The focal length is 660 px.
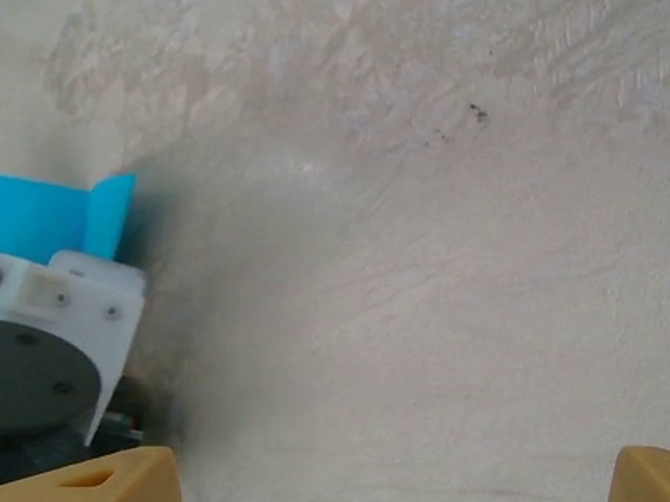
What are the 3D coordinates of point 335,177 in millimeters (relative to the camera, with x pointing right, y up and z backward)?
(0, 33, -295)

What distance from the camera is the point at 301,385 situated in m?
0.294

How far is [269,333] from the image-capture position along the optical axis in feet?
1.019

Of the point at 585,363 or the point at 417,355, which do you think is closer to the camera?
the point at 585,363

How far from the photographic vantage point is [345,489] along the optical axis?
0.273 meters

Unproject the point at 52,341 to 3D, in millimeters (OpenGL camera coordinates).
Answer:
(-90, -29, -221)

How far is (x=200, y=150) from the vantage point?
1.172 ft

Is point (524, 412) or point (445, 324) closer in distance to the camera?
point (524, 412)

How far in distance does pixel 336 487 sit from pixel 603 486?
0.366 feet

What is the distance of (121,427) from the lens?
30.9 cm

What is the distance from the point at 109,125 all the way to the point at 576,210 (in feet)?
0.983

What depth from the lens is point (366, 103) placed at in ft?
0.947

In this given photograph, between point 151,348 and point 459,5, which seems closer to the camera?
point 459,5

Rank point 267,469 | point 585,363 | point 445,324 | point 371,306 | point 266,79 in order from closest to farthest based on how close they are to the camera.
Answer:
point 585,363, point 445,324, point 371,306, point 267,469, point 266,79

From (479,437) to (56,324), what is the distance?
0.568ft

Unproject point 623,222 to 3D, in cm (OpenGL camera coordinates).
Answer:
(9.6, 1.0, -21.3)

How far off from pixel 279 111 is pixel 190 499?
0.194 metres

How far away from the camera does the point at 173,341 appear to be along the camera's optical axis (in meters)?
0.353

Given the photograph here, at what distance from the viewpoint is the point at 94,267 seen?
0.285 m

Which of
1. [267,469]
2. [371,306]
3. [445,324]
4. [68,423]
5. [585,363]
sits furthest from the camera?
[267,469]

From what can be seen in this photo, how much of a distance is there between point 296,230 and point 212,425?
4.12 inches

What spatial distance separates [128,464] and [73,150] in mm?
391

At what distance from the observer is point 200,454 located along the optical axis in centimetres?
33.1
